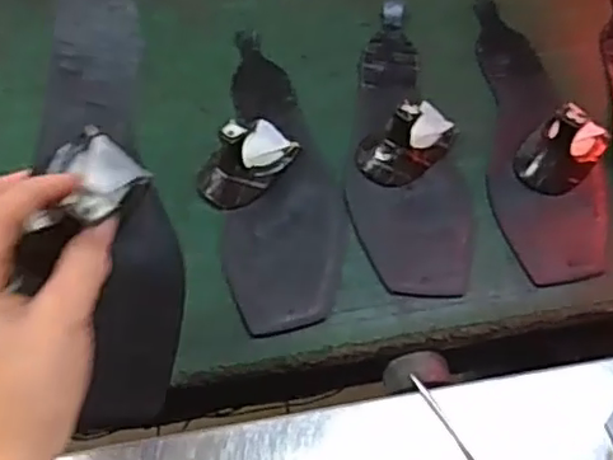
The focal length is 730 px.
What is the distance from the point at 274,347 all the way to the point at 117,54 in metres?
0.199

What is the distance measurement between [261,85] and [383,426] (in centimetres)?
28.8

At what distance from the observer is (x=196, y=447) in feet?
1.367

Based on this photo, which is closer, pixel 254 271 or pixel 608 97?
pixel 254 271

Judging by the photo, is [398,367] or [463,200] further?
[463,200]

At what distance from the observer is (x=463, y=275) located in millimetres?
488

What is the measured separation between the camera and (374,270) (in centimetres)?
49.2

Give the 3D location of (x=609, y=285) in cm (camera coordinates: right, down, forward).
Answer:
(20.0, 3.6, 47.8)

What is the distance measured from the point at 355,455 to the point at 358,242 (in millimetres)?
151

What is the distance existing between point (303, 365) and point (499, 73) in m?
0.285

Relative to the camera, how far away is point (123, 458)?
1.366 feet

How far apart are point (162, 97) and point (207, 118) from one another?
0.142 ft

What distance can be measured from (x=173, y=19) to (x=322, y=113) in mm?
157

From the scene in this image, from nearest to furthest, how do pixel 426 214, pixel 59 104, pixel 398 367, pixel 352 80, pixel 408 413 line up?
pixel 59 104 < pixel 408 413 < pixel 398 367 < pixel 426 214 < pixel 352 80

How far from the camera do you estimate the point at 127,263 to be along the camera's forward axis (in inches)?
15.56

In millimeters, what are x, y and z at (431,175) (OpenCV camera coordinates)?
(91, -39, 531)

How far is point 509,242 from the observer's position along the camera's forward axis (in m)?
0.503

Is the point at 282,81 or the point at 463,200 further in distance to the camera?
the point at 282,81

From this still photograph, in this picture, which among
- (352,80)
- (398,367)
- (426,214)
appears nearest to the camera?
(398,367)

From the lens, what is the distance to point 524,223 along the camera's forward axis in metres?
0.510

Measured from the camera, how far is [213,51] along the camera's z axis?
59.7 centimetres

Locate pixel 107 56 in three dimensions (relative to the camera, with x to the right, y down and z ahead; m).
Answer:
(-0.104, -0.091, 0.391)

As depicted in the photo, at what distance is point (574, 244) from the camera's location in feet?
1.636
